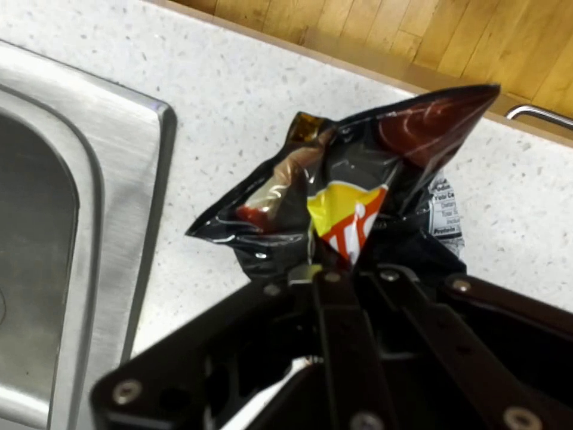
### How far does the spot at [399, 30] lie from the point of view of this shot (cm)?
99.7 centimeters

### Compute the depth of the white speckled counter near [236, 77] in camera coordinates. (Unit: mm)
210 millimeters

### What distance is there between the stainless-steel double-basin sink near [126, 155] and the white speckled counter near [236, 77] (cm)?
7.2 centimeters

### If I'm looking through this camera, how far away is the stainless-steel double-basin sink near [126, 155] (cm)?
22.6 centimeters

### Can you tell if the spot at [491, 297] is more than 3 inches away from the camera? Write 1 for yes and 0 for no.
1

